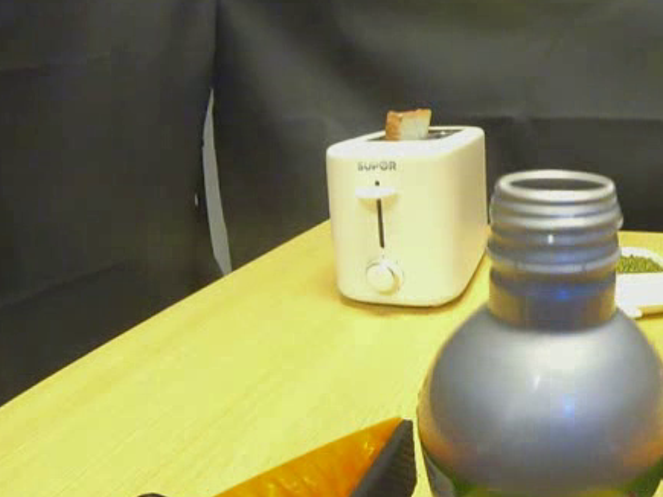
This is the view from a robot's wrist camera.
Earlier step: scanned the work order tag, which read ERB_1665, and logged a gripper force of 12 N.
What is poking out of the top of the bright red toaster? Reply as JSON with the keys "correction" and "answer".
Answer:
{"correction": "The toaster is white or cream, not bright red.", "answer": "a piece of bread"}
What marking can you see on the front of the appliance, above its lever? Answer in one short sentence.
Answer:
The word SUPOR is printed there in dark letters.
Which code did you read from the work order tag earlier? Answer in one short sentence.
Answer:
The work order tag read ERB_1665.
What's the length of the vector from the bottle located at (544, 409) to the table located at (237, 378)? Tell me briefly.
Answer:
Roughly 31.0 cm in a straight line.
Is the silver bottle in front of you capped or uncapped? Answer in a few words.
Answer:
Uncapped, with an open top
